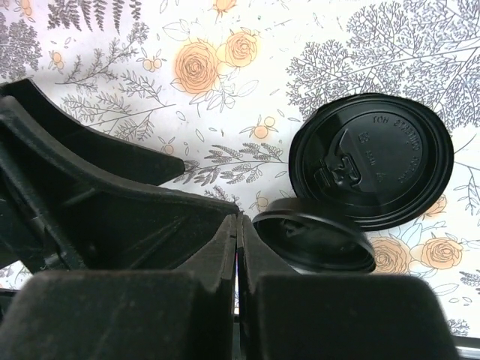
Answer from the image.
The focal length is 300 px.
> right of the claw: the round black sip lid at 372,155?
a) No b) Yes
b
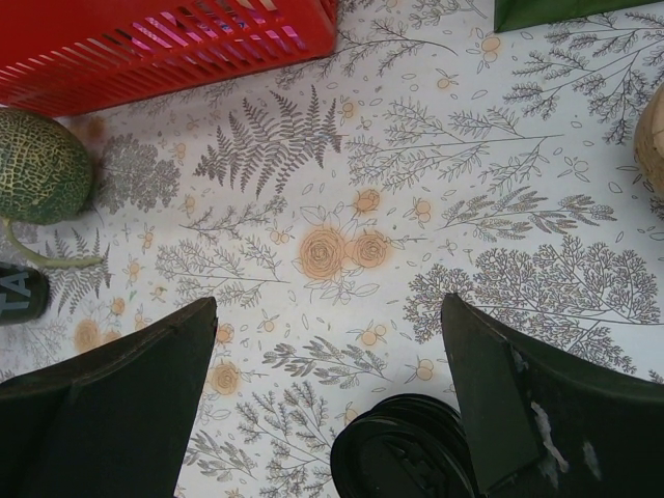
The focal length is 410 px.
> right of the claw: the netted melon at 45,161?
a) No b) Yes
a
